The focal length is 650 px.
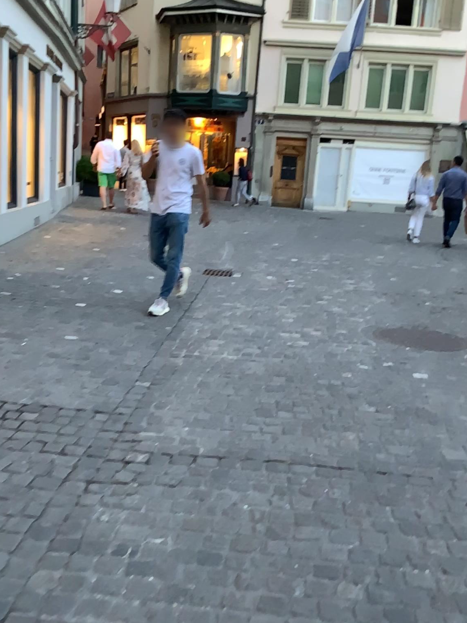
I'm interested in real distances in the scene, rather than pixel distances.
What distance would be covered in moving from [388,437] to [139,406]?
1.30 metres

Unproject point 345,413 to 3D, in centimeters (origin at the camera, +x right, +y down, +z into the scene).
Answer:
(61, 55, 359)

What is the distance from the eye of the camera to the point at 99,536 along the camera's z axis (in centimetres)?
231

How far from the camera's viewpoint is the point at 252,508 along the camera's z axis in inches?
100

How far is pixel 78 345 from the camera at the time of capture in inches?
177

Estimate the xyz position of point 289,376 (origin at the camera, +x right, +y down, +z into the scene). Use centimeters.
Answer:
(36, 41, 416)

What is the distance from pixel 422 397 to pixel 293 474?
1.38 metres

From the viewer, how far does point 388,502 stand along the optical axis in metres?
2.65

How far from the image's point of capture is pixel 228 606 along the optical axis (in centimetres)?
198

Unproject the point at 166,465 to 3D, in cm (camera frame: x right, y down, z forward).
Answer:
(-29, 67, 287)

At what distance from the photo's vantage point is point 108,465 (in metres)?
2.84

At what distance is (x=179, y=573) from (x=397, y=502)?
3.23ft

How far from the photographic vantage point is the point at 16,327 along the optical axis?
474cm

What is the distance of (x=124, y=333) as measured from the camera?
4.88m

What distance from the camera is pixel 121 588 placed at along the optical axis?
2.04 meters
